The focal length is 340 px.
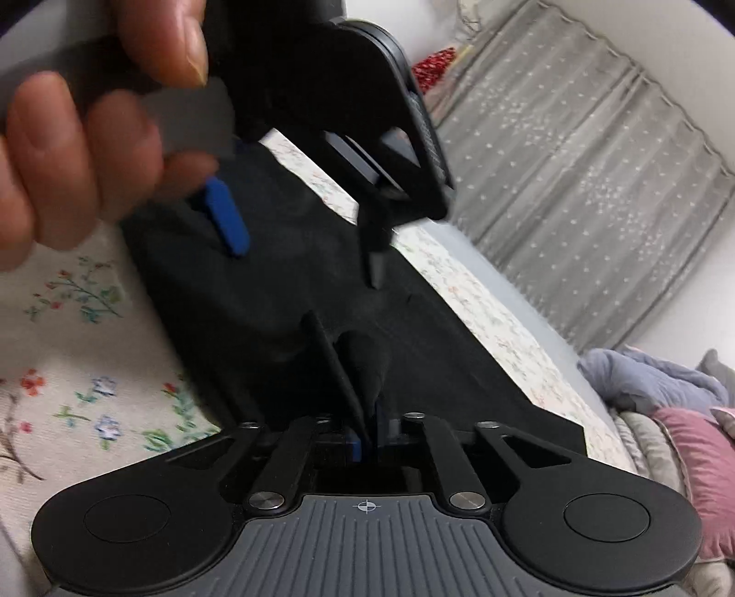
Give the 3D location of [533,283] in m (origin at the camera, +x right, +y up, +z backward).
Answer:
(1.124, 0.247, -2.182)

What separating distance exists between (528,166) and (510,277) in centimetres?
78.2

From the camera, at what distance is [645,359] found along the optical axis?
1105 millimetres

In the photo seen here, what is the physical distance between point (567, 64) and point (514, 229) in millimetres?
1386

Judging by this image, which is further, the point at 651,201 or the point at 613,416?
the point at 651,201

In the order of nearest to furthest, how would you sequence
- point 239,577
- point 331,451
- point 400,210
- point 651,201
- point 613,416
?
point 239,577
point 331,451
point 400,210
point 613,416
point 651,201

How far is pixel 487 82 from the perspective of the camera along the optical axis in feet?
6.348

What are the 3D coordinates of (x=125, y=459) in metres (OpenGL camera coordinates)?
(-0.088, -0.051, -0.094)

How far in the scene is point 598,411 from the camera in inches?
29.86

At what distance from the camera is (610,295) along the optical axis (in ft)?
6.458

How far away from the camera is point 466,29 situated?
184.9 cm

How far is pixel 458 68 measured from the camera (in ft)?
6.358

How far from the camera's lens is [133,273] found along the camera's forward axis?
155 mm

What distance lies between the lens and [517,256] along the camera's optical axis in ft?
7.163

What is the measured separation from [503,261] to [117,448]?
2399 millimetres

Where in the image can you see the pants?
(276, 294)

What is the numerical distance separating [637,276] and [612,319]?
0.366 m

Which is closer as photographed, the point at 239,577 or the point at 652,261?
the point at 239,577
